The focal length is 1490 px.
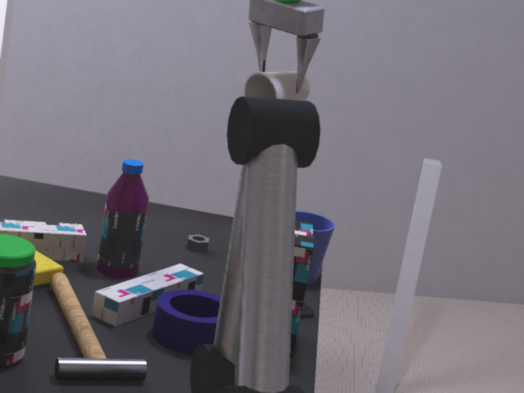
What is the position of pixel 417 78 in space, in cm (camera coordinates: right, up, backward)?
(48.9, 37.3, -470.8)

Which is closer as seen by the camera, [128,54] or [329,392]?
[329,392]

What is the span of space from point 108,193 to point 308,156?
616 millimetres

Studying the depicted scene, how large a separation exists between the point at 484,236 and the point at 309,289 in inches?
108.81

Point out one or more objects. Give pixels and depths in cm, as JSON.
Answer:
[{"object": "box", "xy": [142, 294], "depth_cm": 203.8}, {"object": "bottle", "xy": [124, 223], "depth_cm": 215.0}]

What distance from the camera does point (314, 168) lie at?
4.743 meters

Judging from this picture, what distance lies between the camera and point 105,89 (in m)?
4.522

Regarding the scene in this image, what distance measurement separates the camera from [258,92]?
2446mm

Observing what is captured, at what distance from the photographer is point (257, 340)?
59.61 inches

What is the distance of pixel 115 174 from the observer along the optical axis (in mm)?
4620

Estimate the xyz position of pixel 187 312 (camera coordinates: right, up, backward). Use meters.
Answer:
(-0.102, -0.158, -2.042)

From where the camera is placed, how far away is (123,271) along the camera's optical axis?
7.134 ft

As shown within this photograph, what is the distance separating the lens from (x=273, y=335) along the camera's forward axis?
1517mm

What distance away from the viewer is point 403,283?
407.9cm

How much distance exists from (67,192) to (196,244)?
0.292 meters

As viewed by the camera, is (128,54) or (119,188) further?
(128,54)

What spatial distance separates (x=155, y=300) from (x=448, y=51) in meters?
2.796

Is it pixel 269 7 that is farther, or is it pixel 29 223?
pixel 269 7
